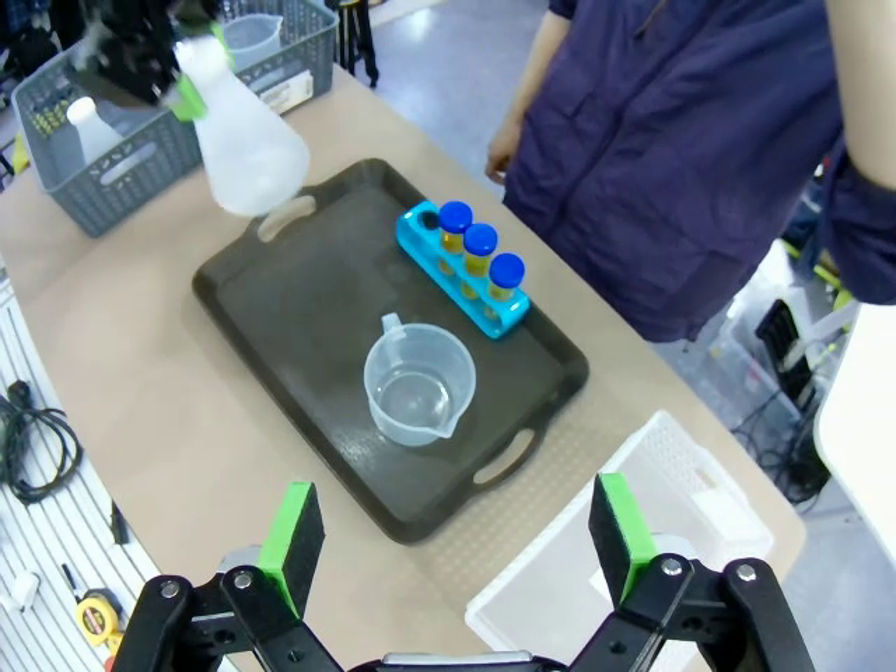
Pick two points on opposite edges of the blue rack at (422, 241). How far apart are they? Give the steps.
Real size: about 17.3 cm
Edge pixels: (405, 214), (515, 324)
Size in the image = sqrt((515 - 405)^2 + (324 - 214)^2) = 156 px
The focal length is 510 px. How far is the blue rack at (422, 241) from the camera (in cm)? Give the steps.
Distance from the camera = focal length * real size / size in the image = 510 * 17.3 / 156 = 56.6 cm
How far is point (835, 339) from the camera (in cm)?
172.6
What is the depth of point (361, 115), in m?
0.68
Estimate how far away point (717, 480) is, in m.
0.48
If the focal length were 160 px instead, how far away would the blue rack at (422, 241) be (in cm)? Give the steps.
Distance from the camera = focal length * real size / size in the image = 160 * 17.3 / 156 = 17.7 cm
